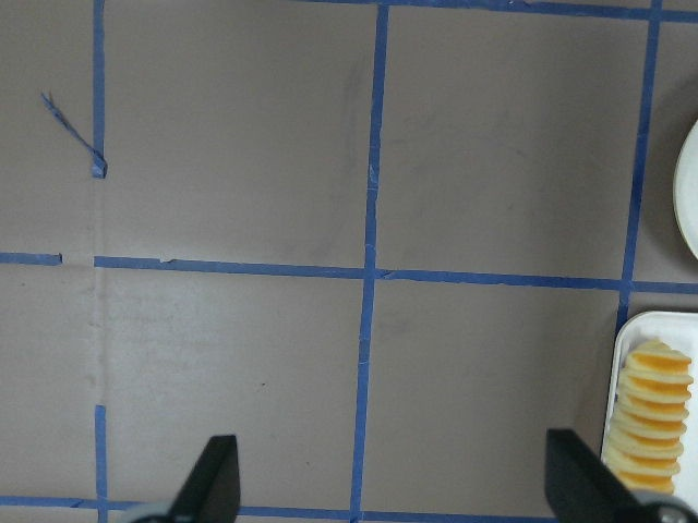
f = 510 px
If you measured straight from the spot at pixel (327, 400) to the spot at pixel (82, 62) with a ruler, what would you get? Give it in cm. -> About 37.1 centimeters
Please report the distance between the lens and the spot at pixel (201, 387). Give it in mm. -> About 476 millimeters
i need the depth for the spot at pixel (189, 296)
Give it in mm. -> About 464 millimeters
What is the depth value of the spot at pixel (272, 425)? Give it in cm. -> About 48.1 centimeters
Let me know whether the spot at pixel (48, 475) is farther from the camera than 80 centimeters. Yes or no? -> No
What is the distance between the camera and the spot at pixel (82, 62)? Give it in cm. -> About 43.6 centimeters
